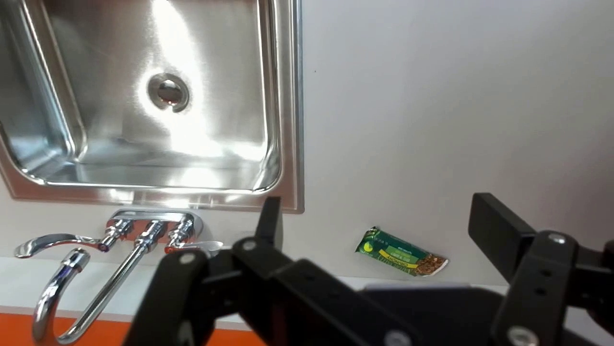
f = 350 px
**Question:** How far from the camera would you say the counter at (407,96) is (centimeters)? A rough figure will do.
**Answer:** 44 centimeters

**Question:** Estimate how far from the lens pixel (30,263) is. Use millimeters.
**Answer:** 618 millimeters

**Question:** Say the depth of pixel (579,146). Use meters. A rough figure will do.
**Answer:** 0.45 meters

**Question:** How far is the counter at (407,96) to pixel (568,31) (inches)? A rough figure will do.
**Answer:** 7 inches

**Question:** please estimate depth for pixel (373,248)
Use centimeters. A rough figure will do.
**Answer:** 53 centimeters

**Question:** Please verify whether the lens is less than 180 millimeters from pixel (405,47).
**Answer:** no

